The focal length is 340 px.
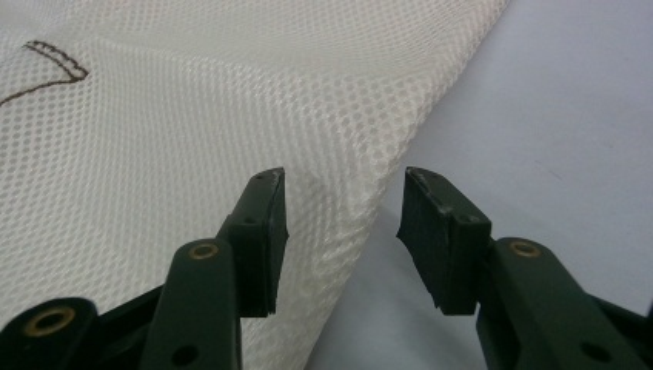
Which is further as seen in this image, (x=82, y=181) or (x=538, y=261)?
(x=82, y=181)

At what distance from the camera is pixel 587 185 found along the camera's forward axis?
0.123 metres

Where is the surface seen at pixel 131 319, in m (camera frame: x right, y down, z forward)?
(-0.036, 0.025, 0.062)

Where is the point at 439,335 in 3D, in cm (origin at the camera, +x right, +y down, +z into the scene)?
(3.7, 5.0, 11.0)

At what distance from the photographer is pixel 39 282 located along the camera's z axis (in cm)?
13.5

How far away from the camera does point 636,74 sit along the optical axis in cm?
13.9

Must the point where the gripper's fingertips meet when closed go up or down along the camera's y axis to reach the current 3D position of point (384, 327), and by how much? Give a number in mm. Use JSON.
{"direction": "down", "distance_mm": 42}

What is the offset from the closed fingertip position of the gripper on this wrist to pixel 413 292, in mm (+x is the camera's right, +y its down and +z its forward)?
(22, 31, 4)

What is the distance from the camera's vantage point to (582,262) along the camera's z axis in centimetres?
11.2

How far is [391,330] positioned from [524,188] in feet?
0.237

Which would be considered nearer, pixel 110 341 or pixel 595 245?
pixel 110 341

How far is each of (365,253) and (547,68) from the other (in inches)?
4.71

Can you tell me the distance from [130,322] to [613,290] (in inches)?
5.40

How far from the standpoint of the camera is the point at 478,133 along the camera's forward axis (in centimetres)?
13.9

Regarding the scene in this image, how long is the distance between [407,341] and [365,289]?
2.1 cm

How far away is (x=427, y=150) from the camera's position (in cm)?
13.9

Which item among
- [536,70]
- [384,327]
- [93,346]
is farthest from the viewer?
[536,70]

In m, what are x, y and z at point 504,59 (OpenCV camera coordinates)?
(0.082, -0.058, 0.153)

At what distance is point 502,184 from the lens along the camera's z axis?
12.8 centimetres

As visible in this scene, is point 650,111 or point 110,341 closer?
point 110,341

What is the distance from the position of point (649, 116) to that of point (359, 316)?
0.137 meters

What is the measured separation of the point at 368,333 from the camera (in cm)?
11.3

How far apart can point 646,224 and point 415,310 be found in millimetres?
85

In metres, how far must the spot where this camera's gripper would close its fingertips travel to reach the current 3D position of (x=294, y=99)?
0.054

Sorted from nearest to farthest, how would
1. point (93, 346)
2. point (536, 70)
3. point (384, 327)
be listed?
point (93, 346) → point (384, 327) → point (536, 70)

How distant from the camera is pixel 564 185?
4.88 inches

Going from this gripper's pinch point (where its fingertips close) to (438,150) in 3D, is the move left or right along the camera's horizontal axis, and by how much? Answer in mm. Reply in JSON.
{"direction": "right", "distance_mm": 38}
